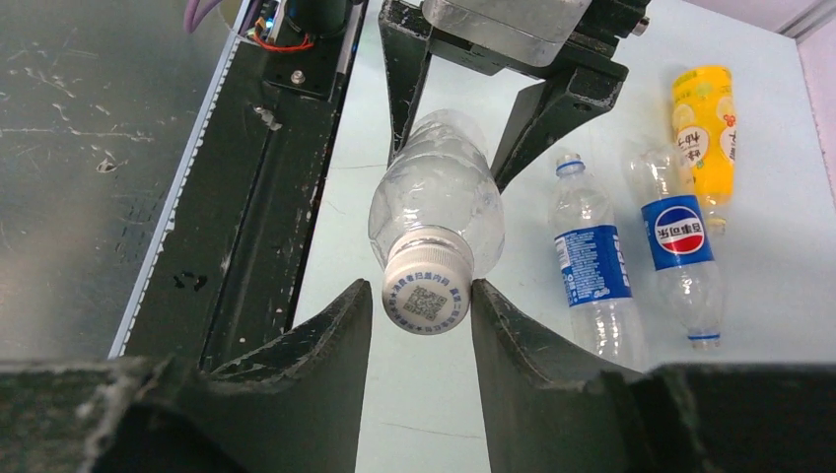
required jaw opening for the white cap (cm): 2.8
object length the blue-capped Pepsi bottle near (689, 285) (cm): 23.3
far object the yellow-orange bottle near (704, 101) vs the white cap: yellow-orange bottle
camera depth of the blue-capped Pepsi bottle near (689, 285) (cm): 45.6
